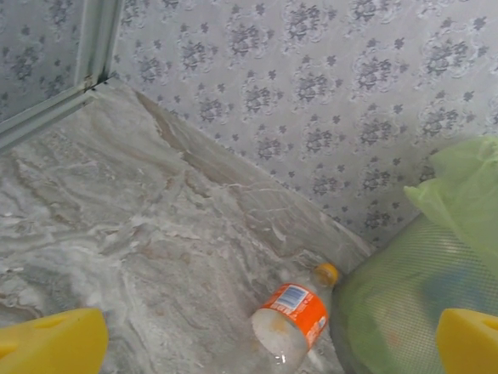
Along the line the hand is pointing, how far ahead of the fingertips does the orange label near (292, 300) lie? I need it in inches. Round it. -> Approximately 8 inches
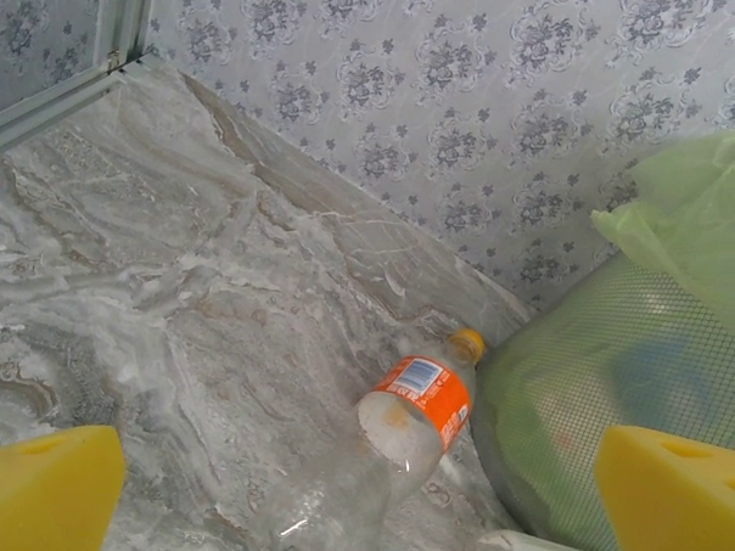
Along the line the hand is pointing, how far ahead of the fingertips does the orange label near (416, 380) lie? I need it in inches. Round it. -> Approximately 8 inches
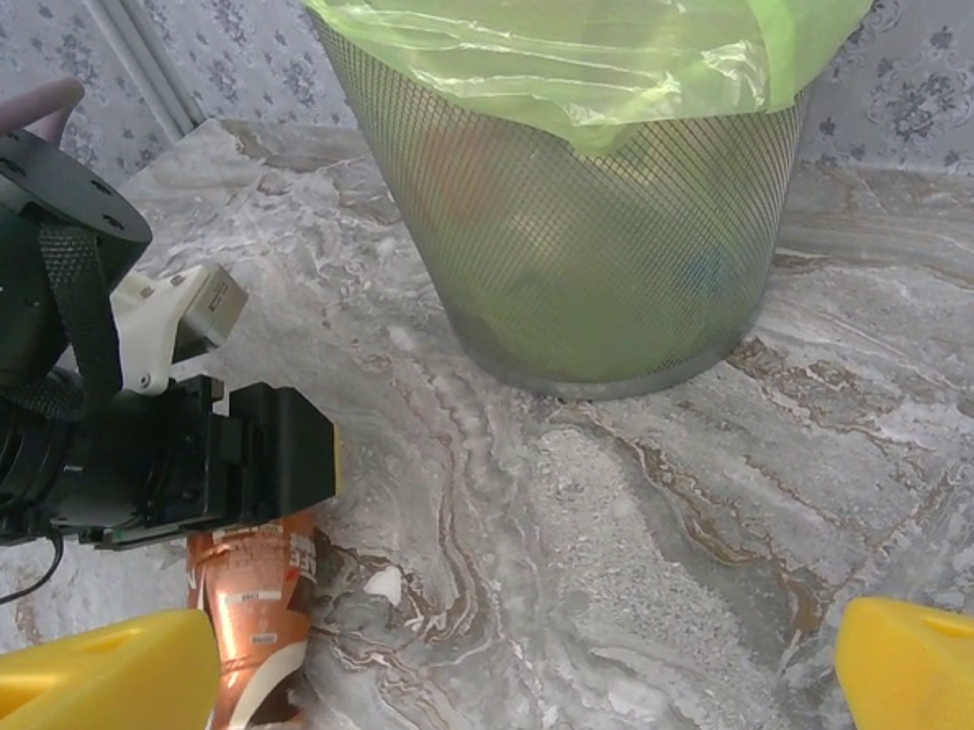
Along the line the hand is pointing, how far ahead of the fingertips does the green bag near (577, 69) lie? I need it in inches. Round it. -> Approximately 6 inches
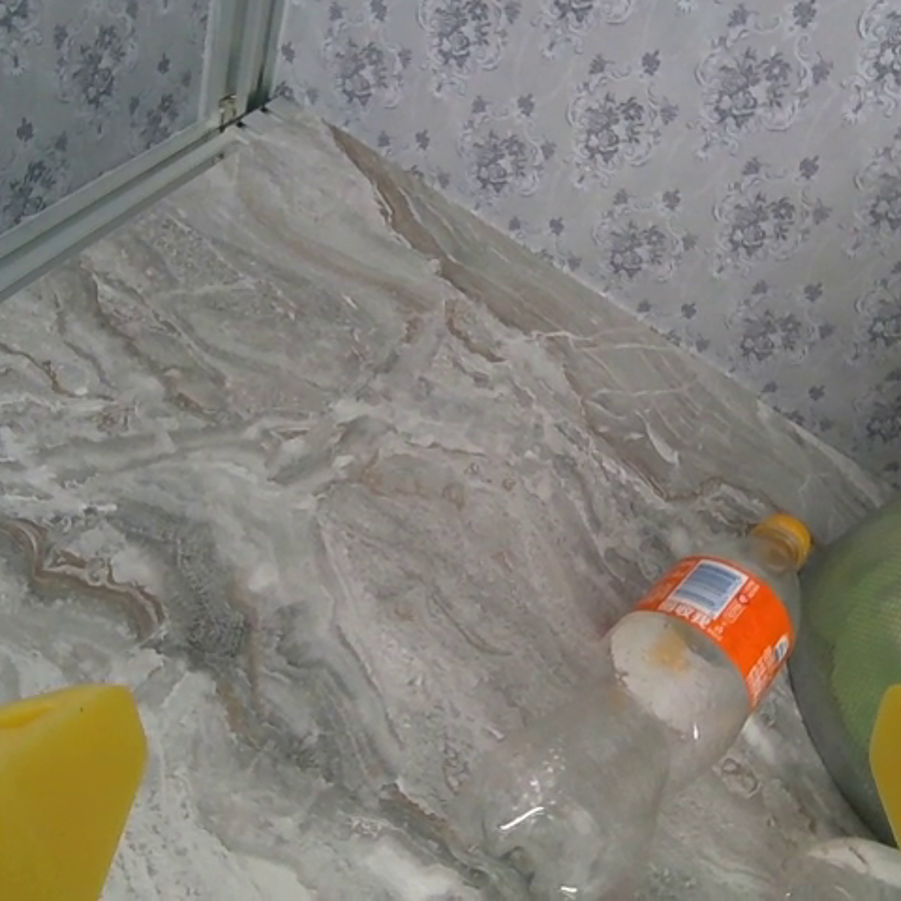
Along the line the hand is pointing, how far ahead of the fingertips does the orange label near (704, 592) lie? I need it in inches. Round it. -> Approximately 8 inches
